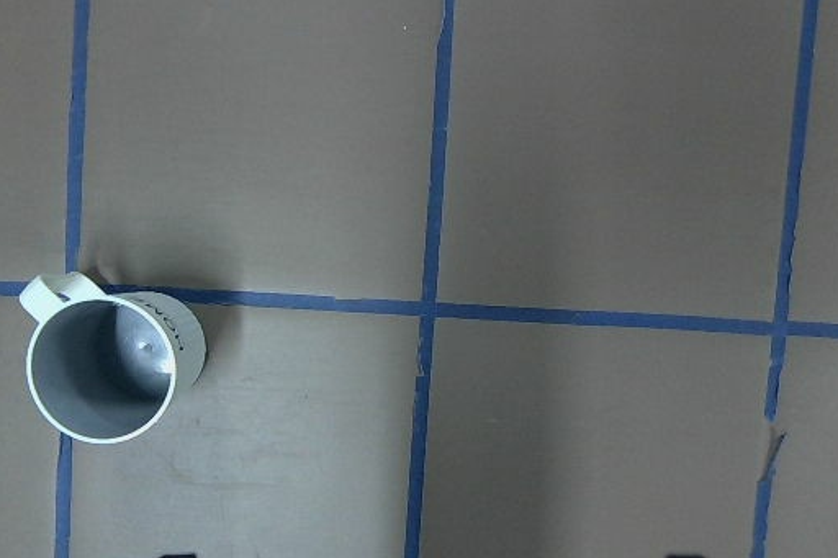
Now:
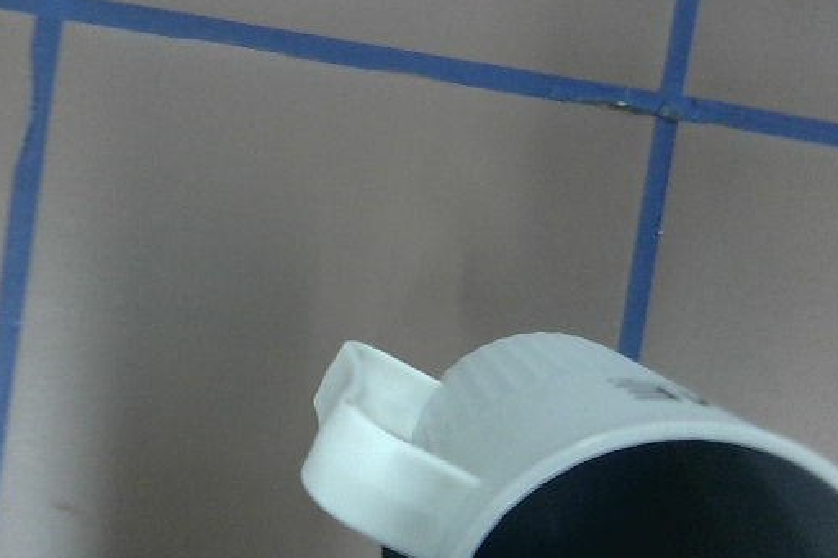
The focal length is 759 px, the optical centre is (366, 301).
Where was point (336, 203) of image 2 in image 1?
[615, 44]
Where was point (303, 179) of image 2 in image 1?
[595, 32]
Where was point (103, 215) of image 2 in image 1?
[486, 64]
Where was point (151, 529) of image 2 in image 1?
[524, 239]
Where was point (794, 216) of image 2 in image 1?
out of view
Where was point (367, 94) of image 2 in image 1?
out of view
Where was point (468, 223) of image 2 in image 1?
[693, 48]
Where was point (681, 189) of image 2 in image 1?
[823, 14]
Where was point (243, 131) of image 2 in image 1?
[559, 8]
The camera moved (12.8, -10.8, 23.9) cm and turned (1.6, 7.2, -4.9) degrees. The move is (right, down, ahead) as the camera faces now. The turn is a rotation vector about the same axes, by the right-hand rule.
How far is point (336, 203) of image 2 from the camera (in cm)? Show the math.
Match in image 1: (615, 44)
Lens distortion: small
Without the rotation = (615, 44) rotated by (-1.6, -7.2, 4.9) degrees = (530, 93)
Shift in x = 530 − 336 = 194 px
Pixels from centre = 530 − 366 = 164 px
Depth = (focal length × move right − pixels from centre × move ahead) ÷ shift = (759 × 12.8 − 164 × 23.9) ÷ 194 = (9715.2 − 3919.6) ÷ 194 = 5795.6 ÷ 194 = 29.9 cm
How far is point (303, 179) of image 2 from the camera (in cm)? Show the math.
Match in image 1: (595, 32)
Lens distortion: small
Without the rotation = (595, 32) rotated by (-1.6, -7.2, 4.9) degrees = (513, 79)
Shift in x = 513 − 303 = 210 px
Pixels from centre = 513 − 366 = 147 px
Depth = (focal length × move right − pixels from centre × move ahead) ÷ shift = (759 × 12.8 − 147 × 23.9) ÷ 210 = (9715.2 − 3513.3) ÷ 210 = 6201.9 ÷ 210 = 29.5 cm
